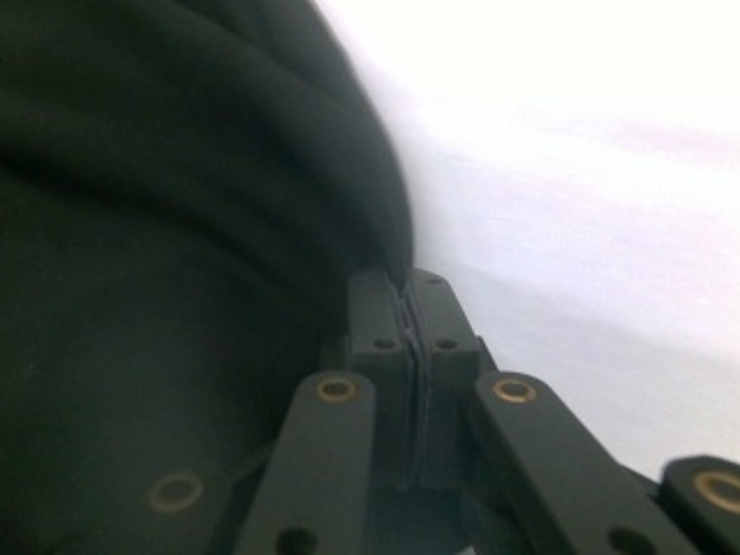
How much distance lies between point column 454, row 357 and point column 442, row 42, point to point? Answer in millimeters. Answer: I get 128 mm.
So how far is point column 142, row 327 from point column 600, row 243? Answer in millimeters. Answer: Straight line: 144 mm.
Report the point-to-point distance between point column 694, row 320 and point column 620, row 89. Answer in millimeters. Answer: I'd say 72 mm.
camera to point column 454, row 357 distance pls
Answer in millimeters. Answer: Roughly 81 mm from the viewpoint.
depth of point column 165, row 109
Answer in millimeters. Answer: About 171 mm.
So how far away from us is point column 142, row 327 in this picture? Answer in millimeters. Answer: About 159 mm from the camera.
